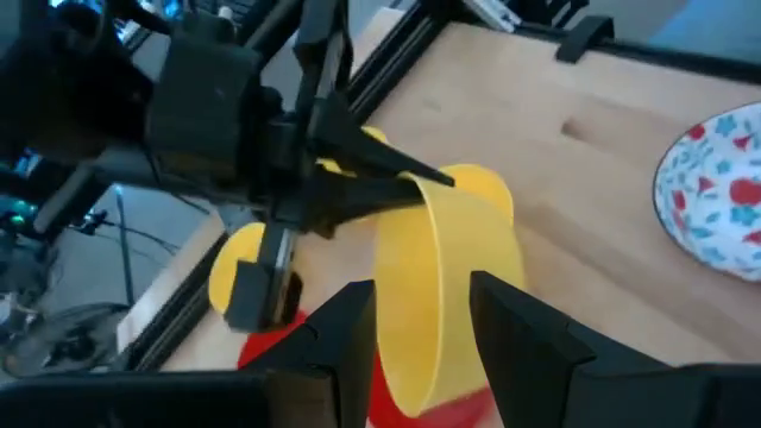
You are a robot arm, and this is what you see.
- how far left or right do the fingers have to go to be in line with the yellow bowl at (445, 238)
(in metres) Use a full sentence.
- The lateral offset of the yellow bowl at (445, 238) from the gripper fingertips is 0.017 m right.
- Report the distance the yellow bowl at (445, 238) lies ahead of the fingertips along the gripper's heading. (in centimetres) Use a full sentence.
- The yellow bowl at (445, 238) lies ahead of the gripper tips, along the gripper axis, by 6.2 cm.
